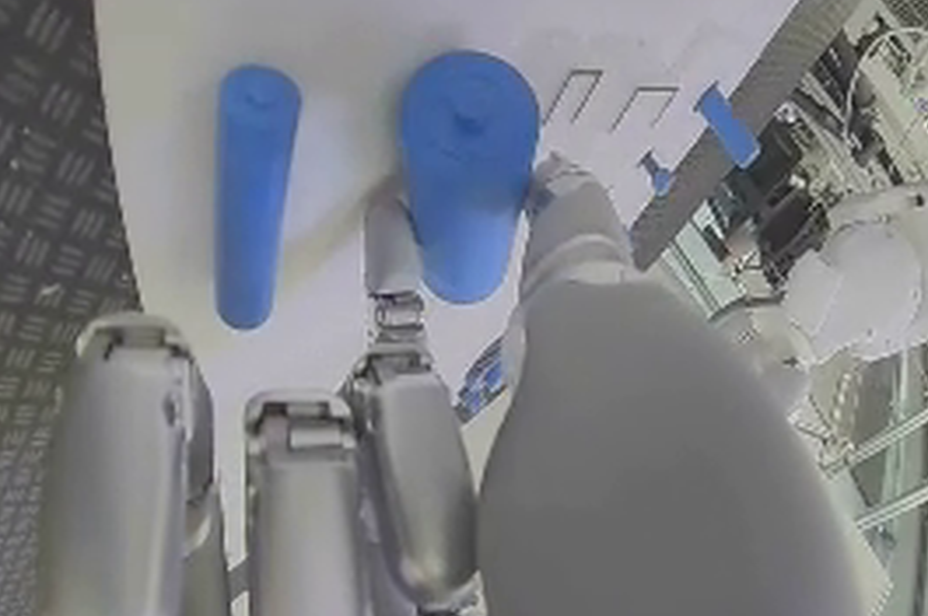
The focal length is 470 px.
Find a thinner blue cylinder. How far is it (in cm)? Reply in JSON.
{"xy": [253, 190], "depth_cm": 7.6}
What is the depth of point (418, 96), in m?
0.101
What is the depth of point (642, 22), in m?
0.155
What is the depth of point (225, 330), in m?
0.125
